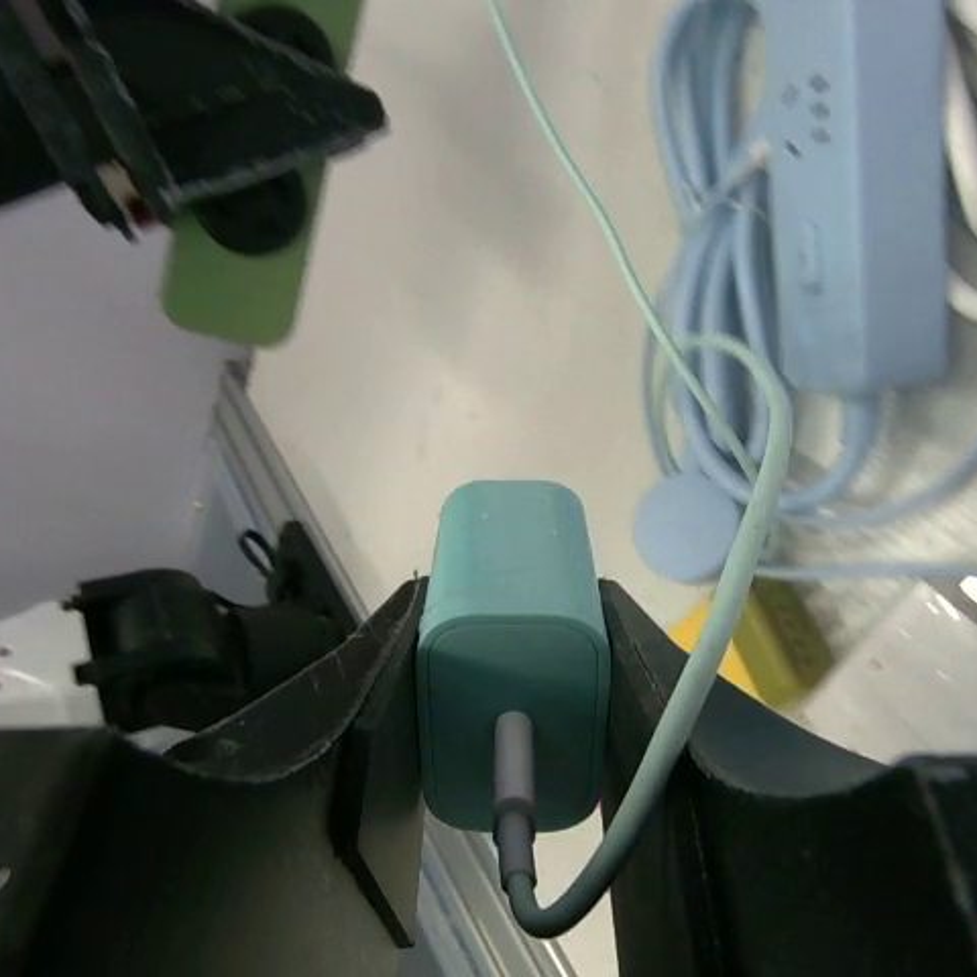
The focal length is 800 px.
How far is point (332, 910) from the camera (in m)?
0.073
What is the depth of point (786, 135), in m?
0.220
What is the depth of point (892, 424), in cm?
24.1
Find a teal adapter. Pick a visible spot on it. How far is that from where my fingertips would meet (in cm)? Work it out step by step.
Where the fingertips would meet: pixel (513, 597), depth ≈ 14.9 cm
Teal adapter: pixel (511, 629), depth ≈ 11.1 cm
Forward = object depth - fingertip depth = 11.1 - 14.9 = -3.8 cm
Right of the fingertips ≈ 0.0 cm
Down from the fingertips ≈ 0.0 cm
Straight-line distance = √(forward² + right² + down²) = √((-3.8)² + 0.0² + 0.0²) = 3.8 cm
